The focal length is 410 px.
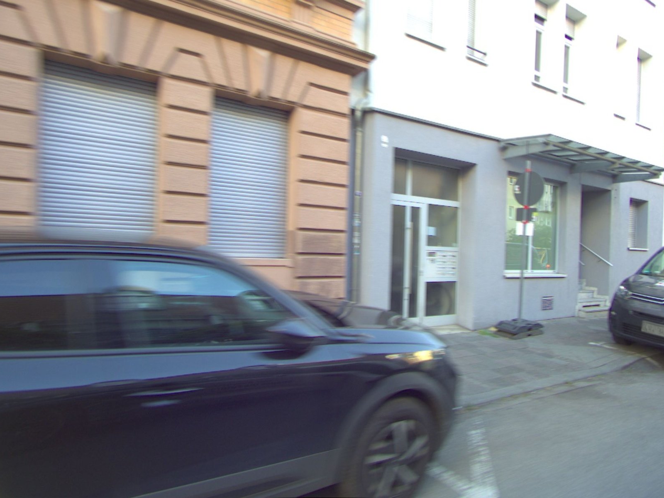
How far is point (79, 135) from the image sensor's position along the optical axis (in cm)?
464

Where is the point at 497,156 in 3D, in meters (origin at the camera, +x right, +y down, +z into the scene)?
(3.17, -1.70, 7.94)

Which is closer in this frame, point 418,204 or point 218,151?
point 218,151

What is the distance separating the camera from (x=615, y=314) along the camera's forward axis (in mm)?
6448

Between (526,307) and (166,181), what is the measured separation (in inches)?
288

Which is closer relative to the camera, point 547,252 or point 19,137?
point 19,137

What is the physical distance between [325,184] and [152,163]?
2.38 m

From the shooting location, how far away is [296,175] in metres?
5.77

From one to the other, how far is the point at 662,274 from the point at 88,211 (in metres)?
8.22

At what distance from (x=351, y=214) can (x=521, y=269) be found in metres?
4.39

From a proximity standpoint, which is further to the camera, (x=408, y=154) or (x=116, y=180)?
(x=408, y=154)

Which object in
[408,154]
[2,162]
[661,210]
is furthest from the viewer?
[661,210]

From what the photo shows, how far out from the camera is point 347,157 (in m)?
6.50

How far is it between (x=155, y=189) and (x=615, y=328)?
271 inches

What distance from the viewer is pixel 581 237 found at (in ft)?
34.9

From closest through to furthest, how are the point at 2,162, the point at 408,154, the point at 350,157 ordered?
the point at 2,162
the point at 350,157
the point at 408,154

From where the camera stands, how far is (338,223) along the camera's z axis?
6.16m

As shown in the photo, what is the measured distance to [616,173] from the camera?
10.1 metres

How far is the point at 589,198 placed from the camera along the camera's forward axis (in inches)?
415

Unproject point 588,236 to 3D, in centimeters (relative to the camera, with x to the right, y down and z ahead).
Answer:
(653, -31, 1056)

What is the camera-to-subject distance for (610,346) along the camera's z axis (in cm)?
672

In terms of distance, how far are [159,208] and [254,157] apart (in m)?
1.50

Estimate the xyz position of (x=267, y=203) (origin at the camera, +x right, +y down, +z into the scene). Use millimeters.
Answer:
(-949, -641, 5943)
